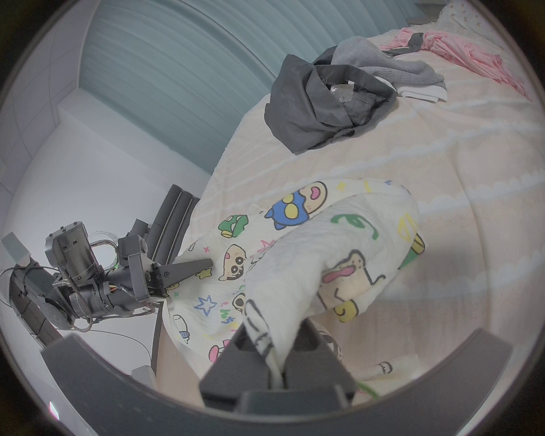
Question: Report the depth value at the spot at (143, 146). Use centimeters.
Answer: around 144.0 centimeters

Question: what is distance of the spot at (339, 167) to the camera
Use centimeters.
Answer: around 19.4 centimeters

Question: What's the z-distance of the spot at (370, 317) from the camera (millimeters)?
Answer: around 90 millimeters

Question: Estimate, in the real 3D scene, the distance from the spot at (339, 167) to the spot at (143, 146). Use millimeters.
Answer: around 2371 millimeters

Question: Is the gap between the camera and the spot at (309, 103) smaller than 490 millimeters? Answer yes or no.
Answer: yes

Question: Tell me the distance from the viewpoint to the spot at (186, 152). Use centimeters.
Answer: around 183.4 centimeters

